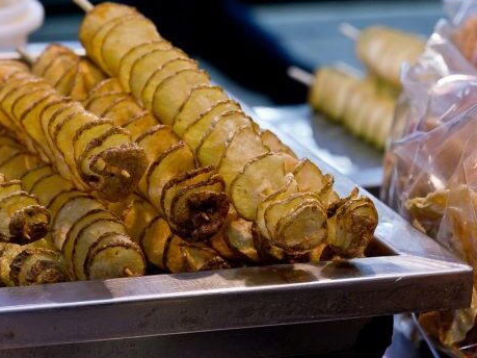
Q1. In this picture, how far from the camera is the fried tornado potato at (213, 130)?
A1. Approximately 0.976 m.

